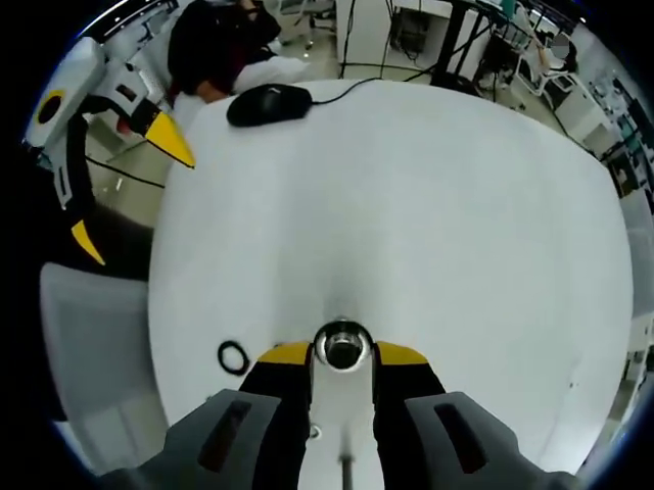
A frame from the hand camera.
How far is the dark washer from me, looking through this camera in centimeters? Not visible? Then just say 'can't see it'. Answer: Approximately 16.9 centimeters.
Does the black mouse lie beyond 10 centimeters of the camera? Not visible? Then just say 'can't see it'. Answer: yes
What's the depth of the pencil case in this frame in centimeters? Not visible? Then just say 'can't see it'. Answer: can't see it
